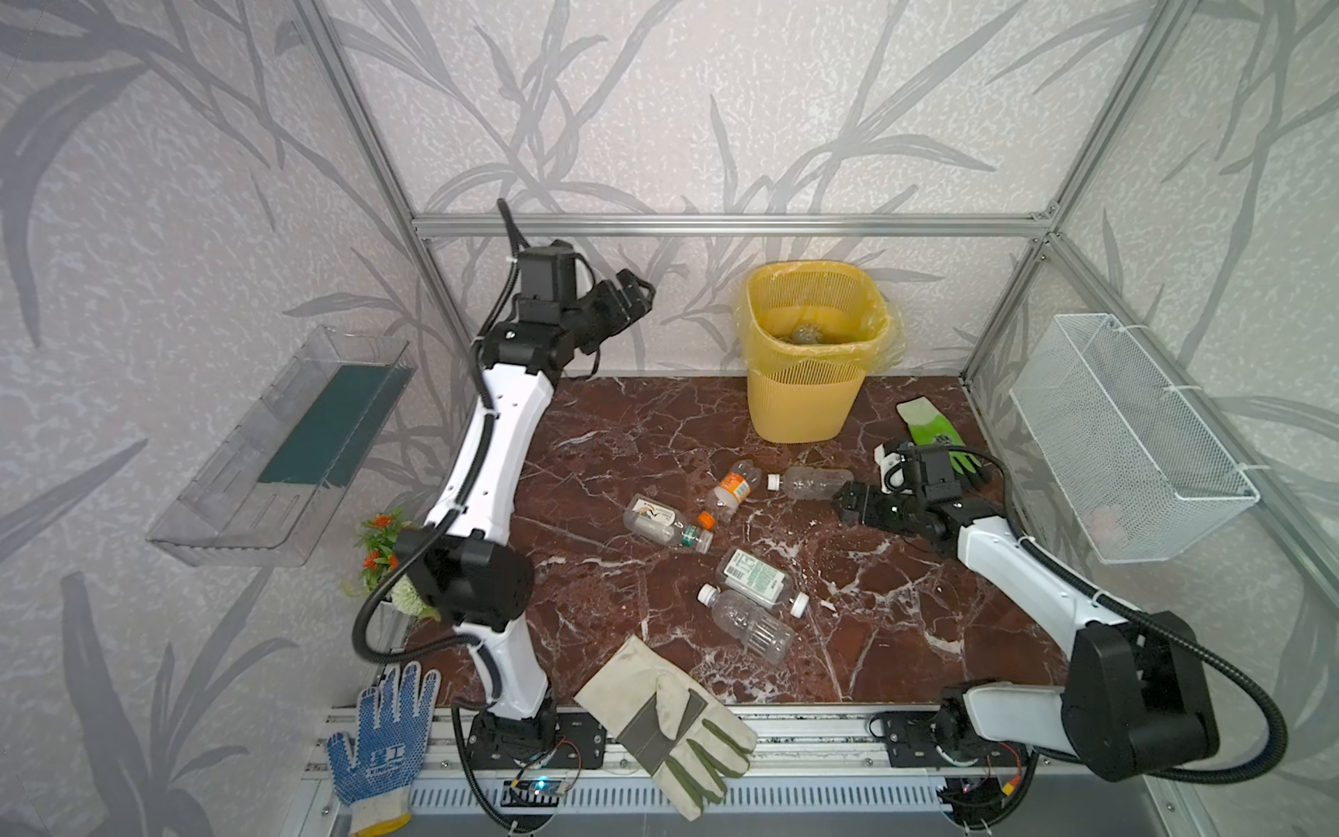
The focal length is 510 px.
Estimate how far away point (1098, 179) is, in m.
0.884
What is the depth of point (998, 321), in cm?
113.7
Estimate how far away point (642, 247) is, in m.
1.033
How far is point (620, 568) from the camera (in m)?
0.929
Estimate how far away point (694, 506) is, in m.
1.015
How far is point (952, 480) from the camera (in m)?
0.689
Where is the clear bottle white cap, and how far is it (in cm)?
(807, 334), 107.2 cm
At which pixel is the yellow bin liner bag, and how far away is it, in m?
(826, 308), 1.098 m
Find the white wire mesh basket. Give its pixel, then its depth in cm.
(1140, 473), 65.2 cm
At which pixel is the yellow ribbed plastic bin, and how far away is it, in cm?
(813, 328), 108.0 cm
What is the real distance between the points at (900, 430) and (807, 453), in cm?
23.1
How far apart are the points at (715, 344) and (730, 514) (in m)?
0.430
